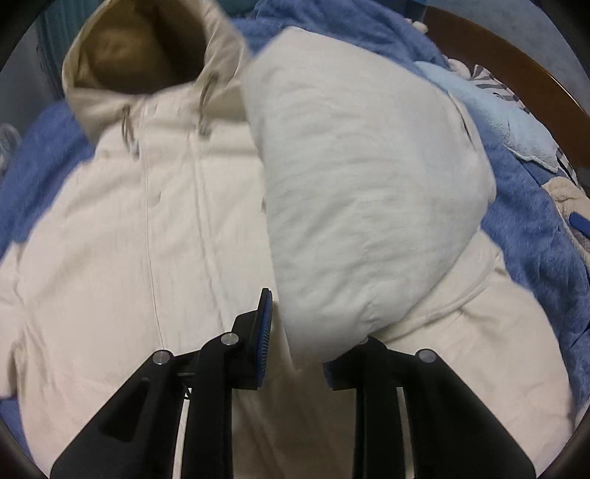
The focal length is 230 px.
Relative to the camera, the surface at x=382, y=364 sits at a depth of 0.063 m.
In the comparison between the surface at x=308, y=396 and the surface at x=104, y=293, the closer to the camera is the surface at x=308, y=396.
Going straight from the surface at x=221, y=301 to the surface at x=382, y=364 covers 0.107 m.
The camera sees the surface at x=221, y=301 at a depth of 0.138 m.
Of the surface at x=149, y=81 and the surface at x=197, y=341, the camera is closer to the surface at x=197, y=341.
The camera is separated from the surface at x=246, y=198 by 0.175 m.
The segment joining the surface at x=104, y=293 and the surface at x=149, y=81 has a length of 0.271 m.
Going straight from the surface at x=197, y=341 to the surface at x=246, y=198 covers 0.112 m.
